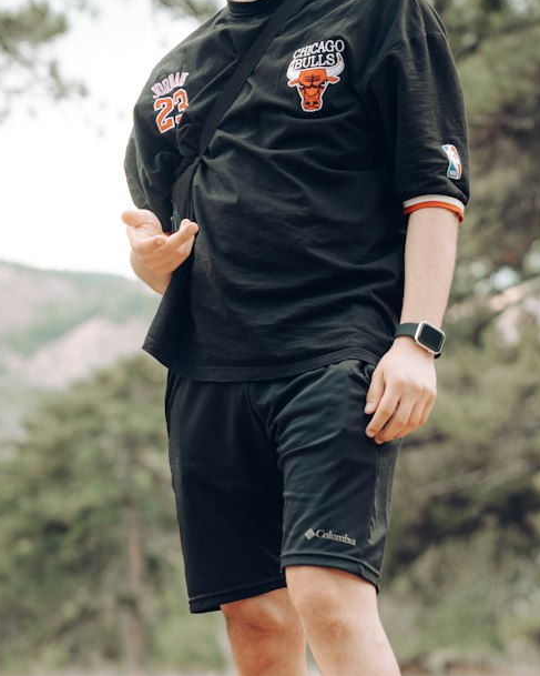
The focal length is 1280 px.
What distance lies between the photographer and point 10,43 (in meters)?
10.1

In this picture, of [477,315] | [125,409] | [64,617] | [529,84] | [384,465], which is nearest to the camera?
[384,465]

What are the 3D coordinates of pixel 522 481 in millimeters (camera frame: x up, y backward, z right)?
(-2086, -18466, 3688)

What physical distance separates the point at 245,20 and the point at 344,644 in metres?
1.48

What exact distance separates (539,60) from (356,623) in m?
8.42

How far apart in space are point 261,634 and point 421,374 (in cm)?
72

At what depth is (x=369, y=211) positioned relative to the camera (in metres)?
2.84

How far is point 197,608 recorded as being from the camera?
9.50 feet

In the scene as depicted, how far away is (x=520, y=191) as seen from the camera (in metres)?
11.7

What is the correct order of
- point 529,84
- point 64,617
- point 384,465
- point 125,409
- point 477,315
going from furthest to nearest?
point 64,617, point 125,409, point 477,315, point 529,84, point 384,465

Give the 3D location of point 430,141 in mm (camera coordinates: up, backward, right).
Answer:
(425, -2783, 350)

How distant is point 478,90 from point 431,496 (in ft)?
22.6

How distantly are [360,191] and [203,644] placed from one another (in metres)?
45.4

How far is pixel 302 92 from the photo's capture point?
2841 mm

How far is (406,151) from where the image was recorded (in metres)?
2.79

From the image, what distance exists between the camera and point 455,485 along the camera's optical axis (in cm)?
1570

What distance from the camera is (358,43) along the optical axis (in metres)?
2.85

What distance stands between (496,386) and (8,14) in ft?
25.3

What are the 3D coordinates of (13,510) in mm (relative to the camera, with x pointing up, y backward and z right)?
(-7038, -52471, -10459)

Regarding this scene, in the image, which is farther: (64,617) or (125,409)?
(64,617)

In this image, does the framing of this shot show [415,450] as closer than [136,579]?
Yes

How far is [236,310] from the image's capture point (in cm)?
282

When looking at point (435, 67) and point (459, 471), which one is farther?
point (459, 471)
